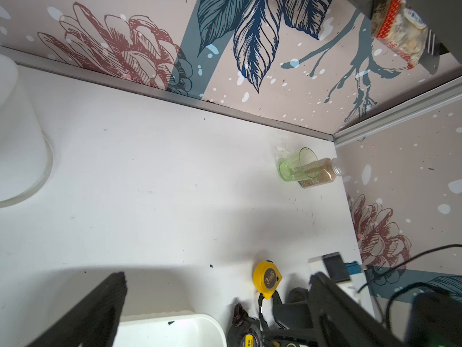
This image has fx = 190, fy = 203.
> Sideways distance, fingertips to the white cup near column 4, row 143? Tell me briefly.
From here, 183 millimeters left.
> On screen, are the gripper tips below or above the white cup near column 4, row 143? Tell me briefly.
The gripper tips appear below the white cup near column 4, row 143 in the shot.
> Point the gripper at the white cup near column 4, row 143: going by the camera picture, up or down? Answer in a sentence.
Move the hand up.
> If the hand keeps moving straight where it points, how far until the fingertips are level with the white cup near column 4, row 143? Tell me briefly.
Still 95 millimeters.
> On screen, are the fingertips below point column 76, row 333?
No.
